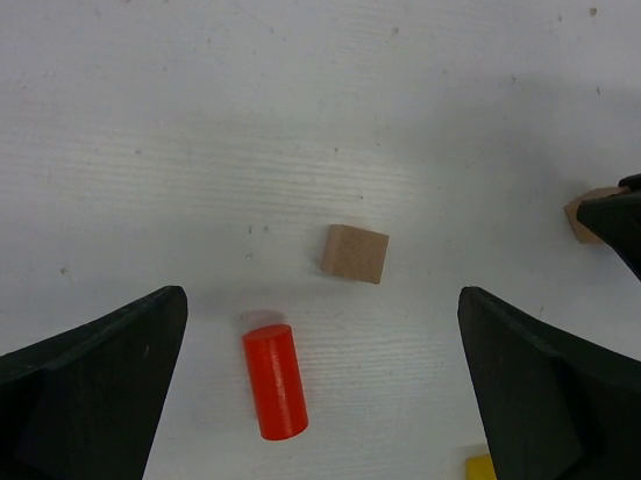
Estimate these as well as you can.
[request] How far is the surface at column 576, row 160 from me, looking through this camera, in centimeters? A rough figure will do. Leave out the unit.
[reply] 26
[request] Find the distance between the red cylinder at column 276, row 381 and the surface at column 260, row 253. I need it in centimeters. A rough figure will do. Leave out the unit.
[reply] 6
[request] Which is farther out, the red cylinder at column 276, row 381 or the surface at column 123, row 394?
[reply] red cylinder at column 276, row 381
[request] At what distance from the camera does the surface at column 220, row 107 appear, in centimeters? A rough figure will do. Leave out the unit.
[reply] 22
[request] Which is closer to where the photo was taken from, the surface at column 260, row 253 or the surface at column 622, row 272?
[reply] surface at column 260, row 253
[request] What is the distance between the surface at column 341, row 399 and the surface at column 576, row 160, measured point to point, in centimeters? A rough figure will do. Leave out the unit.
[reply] 20
